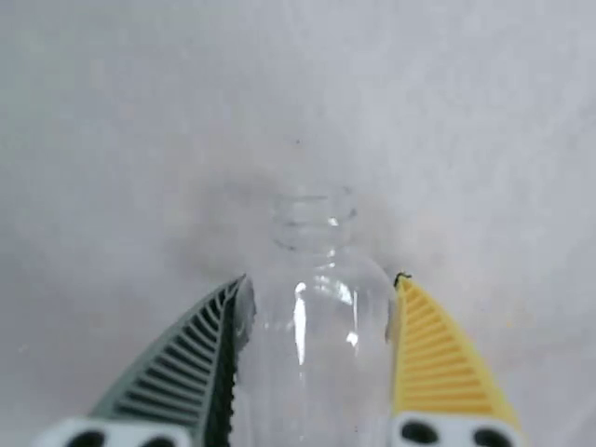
What's the 3D distance the spot at pixel x=201, y=297 to the spot at pixel x=340, y=180?
Answer:
I'd say 6.0 centimeters.
What's the 3D distance the spot at pixel x=18, y=421 to the spot at pixel x=474, y=255?
Answer:
I'd say 17.2 centimeters.
What's the 3D distance the spot at pixel x=97, y=68 to the spot at pixel x=30, y=86?
Answer:
I'd say 2.2 centimeters.
Tell which is farther away: the spot at pixel x=18, y=421 or the spot at pixel x=30, y=86.
Answer:
Probably the spot at pixel x=18, y=421.
Checking: how far is the spot at pixel x=201, y=297 from my camera right now?
Answer:
Its depth is about 14.0 centimeters.
Need depth of the spot at pixel x=97, y=68 from the camera.
Answer:
Roughly 12.6 centimeters.
Camera distance of the spot at pixel x=555, y=182?
Answer:
12.7 centimeters.
